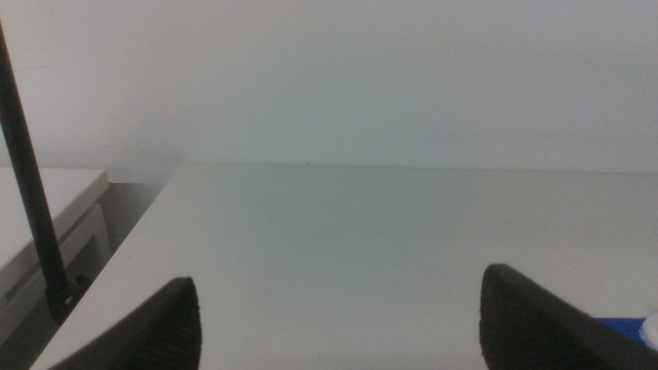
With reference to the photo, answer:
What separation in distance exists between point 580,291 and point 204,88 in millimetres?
489

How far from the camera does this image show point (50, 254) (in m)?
0.45

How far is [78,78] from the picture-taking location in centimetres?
61.4

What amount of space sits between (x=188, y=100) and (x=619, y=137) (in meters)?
0.58

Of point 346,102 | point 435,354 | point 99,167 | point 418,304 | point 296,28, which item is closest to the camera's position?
point 435,354

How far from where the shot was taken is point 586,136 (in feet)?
2.07

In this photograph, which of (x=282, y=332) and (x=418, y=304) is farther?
(x=418, y=304)

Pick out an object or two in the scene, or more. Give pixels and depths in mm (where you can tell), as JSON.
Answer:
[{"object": "thin black rod", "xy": [37, 206], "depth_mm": 440}, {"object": "mat", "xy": [617, 328]}]

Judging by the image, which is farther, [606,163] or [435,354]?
[606,163]

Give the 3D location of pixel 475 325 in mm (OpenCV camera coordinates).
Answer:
(119, 114, 380)

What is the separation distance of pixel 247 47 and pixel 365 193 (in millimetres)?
237

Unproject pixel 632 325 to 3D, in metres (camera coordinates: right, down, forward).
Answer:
(0.241, 0.111, 0.369)

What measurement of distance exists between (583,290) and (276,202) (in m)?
0.33

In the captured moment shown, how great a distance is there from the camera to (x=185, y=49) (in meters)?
0.59

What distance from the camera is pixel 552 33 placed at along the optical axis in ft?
1.88

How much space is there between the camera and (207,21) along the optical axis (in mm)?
577

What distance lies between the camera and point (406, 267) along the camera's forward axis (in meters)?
0.45

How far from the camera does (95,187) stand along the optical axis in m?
0.61
